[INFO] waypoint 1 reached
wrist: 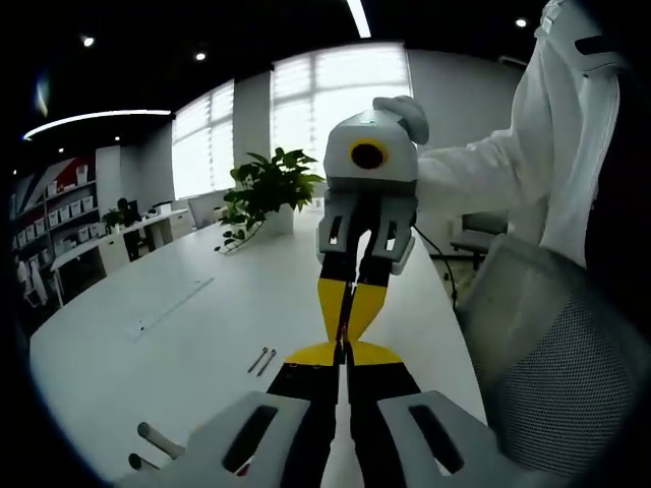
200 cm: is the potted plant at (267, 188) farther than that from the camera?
no
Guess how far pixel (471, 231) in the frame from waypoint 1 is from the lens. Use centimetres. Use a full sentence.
The camera sees pixel (471, 231) in the frame from waypoint 1 at a depth of 192 cm.
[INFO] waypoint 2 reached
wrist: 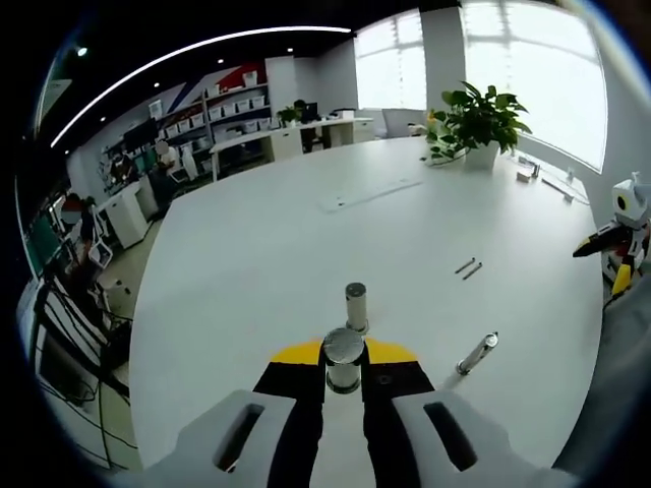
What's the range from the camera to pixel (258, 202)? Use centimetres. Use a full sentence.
From where the picture was taken, pixel (258, 202) is about 54 cm away.
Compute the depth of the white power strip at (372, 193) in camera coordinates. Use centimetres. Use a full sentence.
The depth of the white power strip at (372, 193) is 51 cm.
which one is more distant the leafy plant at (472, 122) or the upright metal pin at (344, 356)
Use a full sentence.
Of the pair the leafy plant at (472, 122) and the upright metal pin at (344, 356), the one farther out is the leafy plant.
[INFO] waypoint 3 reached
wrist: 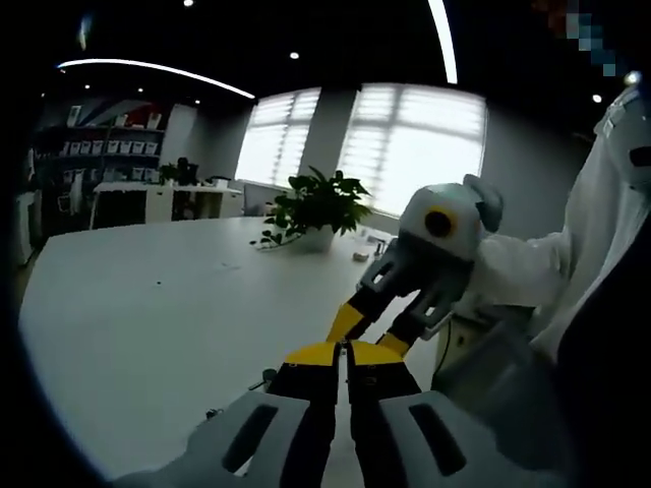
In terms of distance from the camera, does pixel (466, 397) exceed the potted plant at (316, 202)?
no
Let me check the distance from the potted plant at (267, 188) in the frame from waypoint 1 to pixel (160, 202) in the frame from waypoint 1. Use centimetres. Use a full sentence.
The real-world distance between the potted plant at (267, 188) in the frame from waypoint 1 and pixel (160, 202) in the frame from waypoint 1 is approximately 441 cm.
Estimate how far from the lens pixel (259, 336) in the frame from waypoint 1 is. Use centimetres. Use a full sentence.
The estimated depth of pixel (259, 336) in the frame from waypoint 1 from the camera is 31 cm.
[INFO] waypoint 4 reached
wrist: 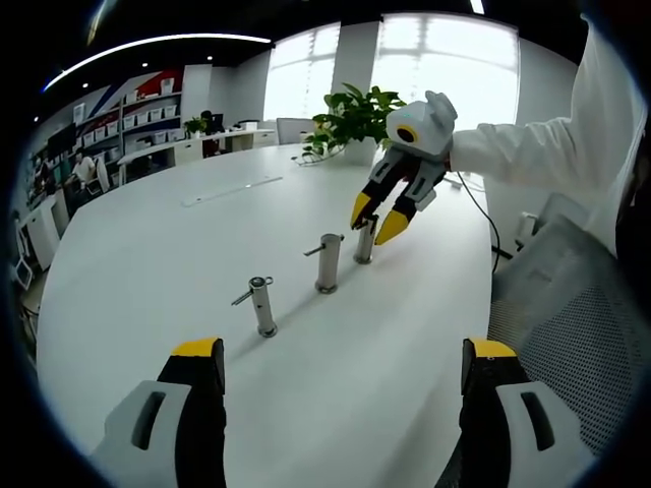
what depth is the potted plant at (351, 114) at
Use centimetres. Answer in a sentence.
The distance between the camera and the potted plant at (351, 114) comes out to 74 cm.
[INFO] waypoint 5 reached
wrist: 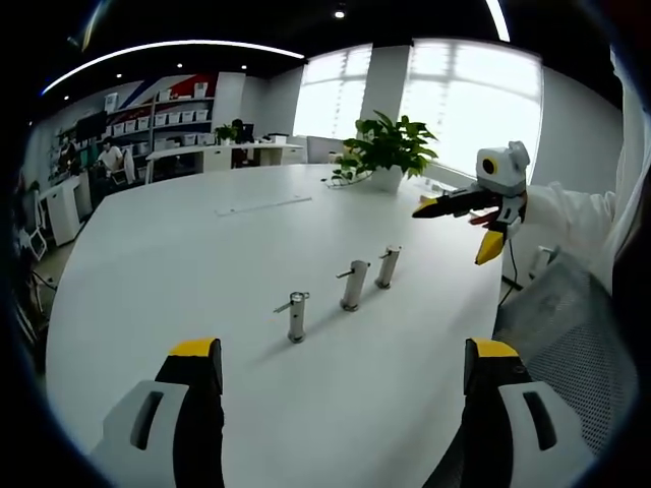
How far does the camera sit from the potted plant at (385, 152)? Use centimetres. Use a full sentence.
The camera is separated from the potted plant at (385, 152) by 81 cm.
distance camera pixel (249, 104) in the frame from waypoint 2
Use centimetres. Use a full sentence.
Pixel (249, 104) in the frame from waypoint 2 is at a depth of 382 cm.
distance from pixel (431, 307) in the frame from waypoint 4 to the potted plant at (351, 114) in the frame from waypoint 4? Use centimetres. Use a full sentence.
Pixel (431, 307) in the frame from waypoint 4 and the potted plant at (351, 114) in the frame from waypoint 4 sit about 79 cm from each other.
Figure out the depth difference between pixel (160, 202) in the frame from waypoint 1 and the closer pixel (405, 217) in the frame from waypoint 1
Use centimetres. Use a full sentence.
Pixel (160, 202) in the frame from waypoint 1 is more remote from the camera than pixel (405, 217) in the frame from waypoint 1 by 317 cm.
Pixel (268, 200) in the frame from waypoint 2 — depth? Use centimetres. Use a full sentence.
The distance between the camera and pixel (268, 200) in the frame from waypoint 2 comes out to 54 cm.
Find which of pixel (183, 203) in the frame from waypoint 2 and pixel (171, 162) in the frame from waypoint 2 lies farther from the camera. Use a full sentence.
Between pixel (183, 203) in the frame from waypoint 2 and pixel (171, 162) in the frame from waypoint 2, the object deeper in the scene is pixel (171, 162) in the frame from waypoint 2.
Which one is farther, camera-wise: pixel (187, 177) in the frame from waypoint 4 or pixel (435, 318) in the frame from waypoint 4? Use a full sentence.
For pixel (187, 177) in the frame from waypoint 4 versus pixel (435, 318) in the frame from waypoint 4, the deeper object is pixel (187, 177) in the frame from waypoint 4.
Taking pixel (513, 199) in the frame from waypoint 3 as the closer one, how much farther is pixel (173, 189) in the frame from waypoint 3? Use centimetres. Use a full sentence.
Seen from the camera, pixel (173, 189) in the frame from waypoint 3 lies further off than pixel (513, 199) in the frame from waypoint 3 by about 33 cm.
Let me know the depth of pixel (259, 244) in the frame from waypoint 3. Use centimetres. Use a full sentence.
From the lens, pixel (259, 244) in the frame from waypoint 3 is about 83 cm away.
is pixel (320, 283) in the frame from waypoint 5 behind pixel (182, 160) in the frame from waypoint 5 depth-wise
no
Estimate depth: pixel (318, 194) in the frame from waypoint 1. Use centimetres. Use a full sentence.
The camera depth at pixel (318, 194) in the frame from waypoint 1 is 255 cm.
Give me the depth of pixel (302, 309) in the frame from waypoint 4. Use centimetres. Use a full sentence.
Pixel (302, 309) in the frame from waypoint 4 is at a depth of 21 cm.
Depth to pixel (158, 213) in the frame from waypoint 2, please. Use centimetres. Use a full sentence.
The picture puts pixel (158, 213) in the frame from waypoint 2 at a depth of 251 cm.
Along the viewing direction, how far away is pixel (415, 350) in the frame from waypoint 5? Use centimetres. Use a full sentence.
The distance from the camera to pixel (415, 350) in the frame from waypoint 5 is 22 cm.
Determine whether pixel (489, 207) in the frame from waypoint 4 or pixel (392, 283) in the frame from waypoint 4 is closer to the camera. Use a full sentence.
The nearer to the camera, of pixel (489, 207) in the frame from waypoint 4 and pixel (392, 283) in the frame from waypoint 4, is pixel (392, 283) in the frame from waypoint 4.
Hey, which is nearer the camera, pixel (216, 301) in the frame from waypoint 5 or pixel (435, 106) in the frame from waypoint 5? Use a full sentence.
Between pixel (216, 301) in the frame from waypoint 5 and pixel (435, 106) in the frame from waypoint 5, the one that comes first in depth is pixel (216, 301) in the frame from waypoint 5.
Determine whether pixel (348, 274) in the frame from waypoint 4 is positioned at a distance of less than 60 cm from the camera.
yes
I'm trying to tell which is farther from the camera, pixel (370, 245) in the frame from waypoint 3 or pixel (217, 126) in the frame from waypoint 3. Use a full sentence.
Comparing pixel (370, 245) in the frame from waypoint 3 with pixel (217, 126) in the frame from waypoint 3, the object at greater depth is pixel (217, 126) in the frame from waypoint 3.
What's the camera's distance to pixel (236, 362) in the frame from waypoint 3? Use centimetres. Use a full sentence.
The z-distance from the camera to pixel (236, 362) in the frame from waypoint 3 is 27 cm.
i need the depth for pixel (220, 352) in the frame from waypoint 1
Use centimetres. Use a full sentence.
The camera is separated from pixel (220, 352) in the frame from waypoint 1 by 27 cm.
